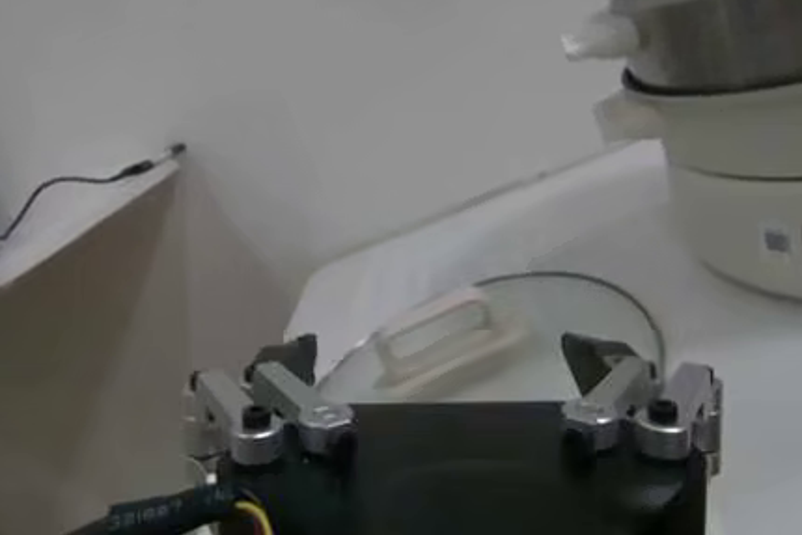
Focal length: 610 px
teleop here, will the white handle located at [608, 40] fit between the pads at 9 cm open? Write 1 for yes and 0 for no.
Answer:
1
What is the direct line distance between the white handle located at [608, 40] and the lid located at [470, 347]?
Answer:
228 mm.
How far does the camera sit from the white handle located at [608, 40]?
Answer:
393 mm.
